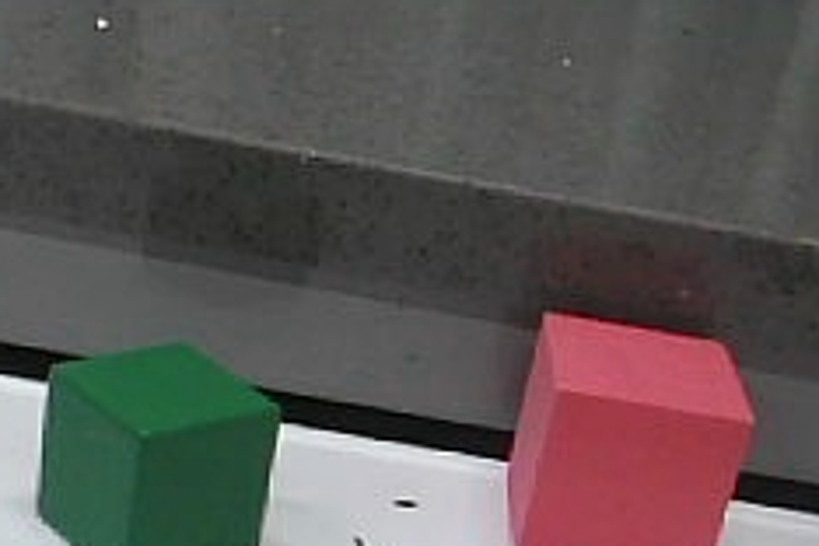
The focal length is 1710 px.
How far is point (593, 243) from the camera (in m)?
0.551
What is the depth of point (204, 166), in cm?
54.7
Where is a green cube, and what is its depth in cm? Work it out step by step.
Position in the image: (155, 435)
Edge pixels: (44, 457), (268, 473)
Span in pixels = sqrt((268 - 44)^2 + (473 - 457)^2) = 225 px
Physical span: about 6.3 cm
Depth = focal length * physical span / span in pixels = 1710 * 6.3 / 225 = 47.9 cm
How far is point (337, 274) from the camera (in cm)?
56.3
